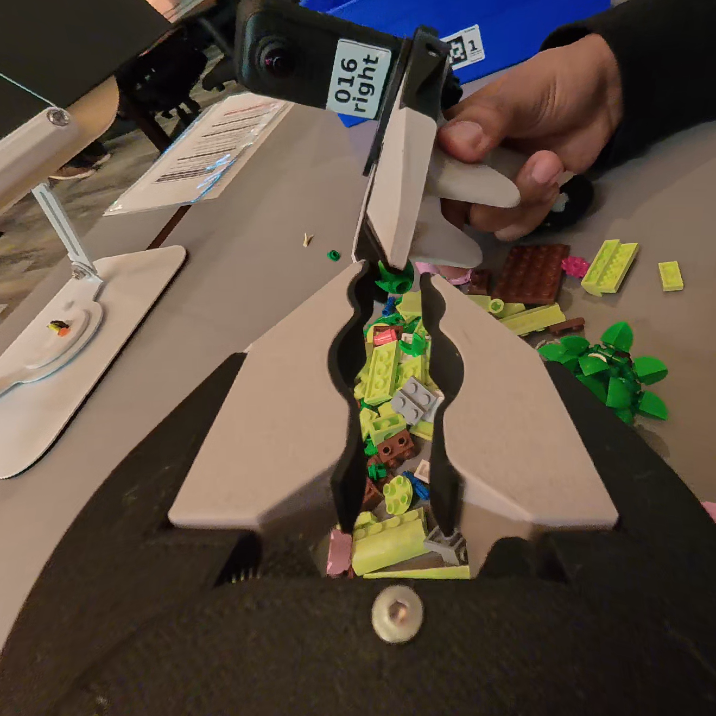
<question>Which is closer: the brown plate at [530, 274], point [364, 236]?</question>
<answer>Point [364, 236]</answer>
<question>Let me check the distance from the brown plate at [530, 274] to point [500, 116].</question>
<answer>About 8.2 centimetres</answer>
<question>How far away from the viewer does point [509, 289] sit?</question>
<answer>About 22.0 centimetres</answer>
